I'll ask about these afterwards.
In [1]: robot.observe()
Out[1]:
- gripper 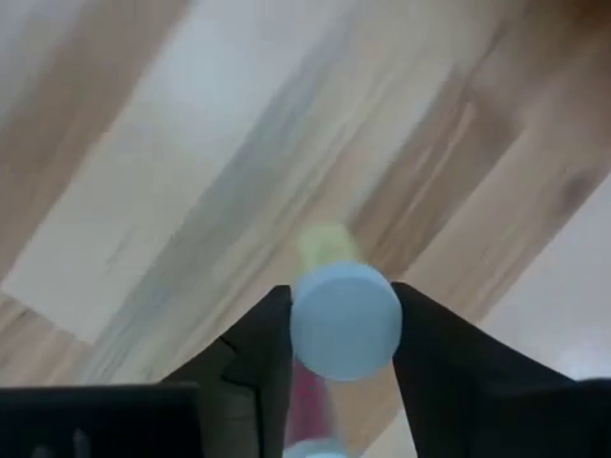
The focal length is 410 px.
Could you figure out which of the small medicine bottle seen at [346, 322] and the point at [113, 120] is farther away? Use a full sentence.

Comparing the point at [113, 120] and the small medicine bottle seen at [346, 322], the more distant object is the point at [113, 120].

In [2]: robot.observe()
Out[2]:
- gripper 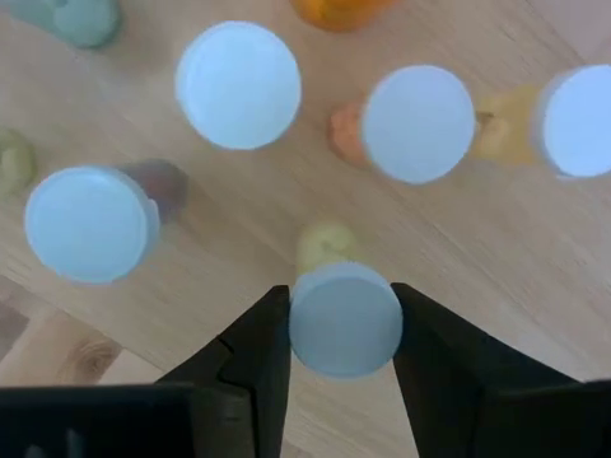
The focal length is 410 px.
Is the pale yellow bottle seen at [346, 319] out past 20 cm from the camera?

no

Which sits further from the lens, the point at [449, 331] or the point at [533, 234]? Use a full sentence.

Comparing how far the point at [533, 234] and the point at [449, 331] are from the camera, the farther is the point at [533, 234].

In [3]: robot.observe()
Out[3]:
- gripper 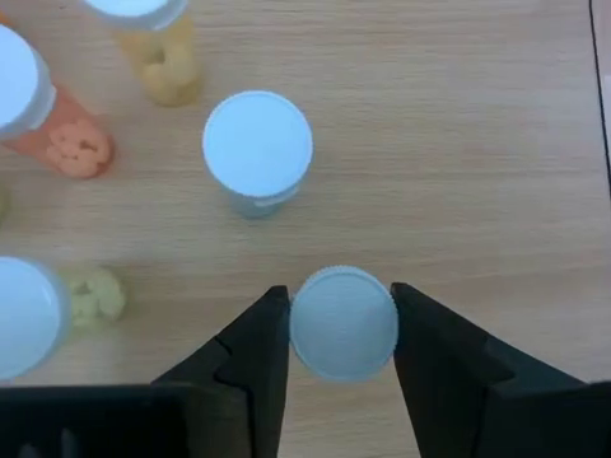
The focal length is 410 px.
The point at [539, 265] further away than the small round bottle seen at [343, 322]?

yes

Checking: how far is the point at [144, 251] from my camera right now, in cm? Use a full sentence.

From the lens, the point at [144, 251] is about 14.6 cm away.

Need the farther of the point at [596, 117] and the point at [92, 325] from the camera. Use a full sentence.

Of the point at [596, 117] and the point at [92, 325], the one sitting further away is the point at [596, 117].

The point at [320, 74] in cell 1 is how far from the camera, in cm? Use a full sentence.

The z-distance from the camera to the point at [320, 74] in cell 1 is 15.9 cm.

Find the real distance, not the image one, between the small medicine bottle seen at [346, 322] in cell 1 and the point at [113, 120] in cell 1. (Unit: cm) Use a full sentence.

The Euclidean distance from the small medicine bottle seen at [346, 322] in cell 1 to the point at [113, 120] in cell 1 measures 12.2 cm.

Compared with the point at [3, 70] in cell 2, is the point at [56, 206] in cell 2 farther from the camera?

no

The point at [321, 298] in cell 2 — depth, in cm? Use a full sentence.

The depth of the point at [321, 298] in cell 2 is 8.9 cm.

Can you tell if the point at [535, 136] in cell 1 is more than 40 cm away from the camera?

no

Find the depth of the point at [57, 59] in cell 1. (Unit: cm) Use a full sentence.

Seen from the camera, the point at [57, 59] in cell 1 lies at a depth of 15.0 cm.

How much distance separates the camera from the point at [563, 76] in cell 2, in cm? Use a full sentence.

The z-distance from the camera to the point at [563, 76] in cell 2 is 9.6 cm.

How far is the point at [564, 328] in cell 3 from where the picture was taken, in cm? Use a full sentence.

The point at [564, 328] in cell 3 is at a depth of 16.9 cm.

